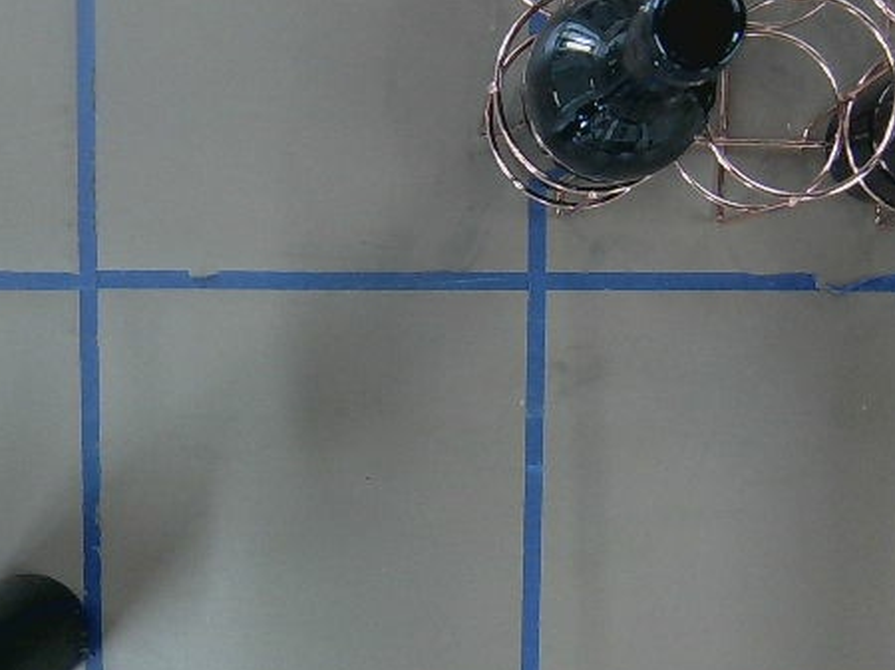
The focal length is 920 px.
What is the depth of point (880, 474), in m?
0.52
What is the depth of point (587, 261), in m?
0.51
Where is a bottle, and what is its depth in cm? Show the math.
Pixel: (637, 114)
Opposite edges: (541, 31), (713, 105)
Size in the image = √((713 − 541)² + (105 − 31)²) = 187 px
Actual size ≈ 6.9 cm
Depth = focal length × actual size / size in the image = 920 × 6.9 / 187 = 33.9 cm
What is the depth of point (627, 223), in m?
0.50
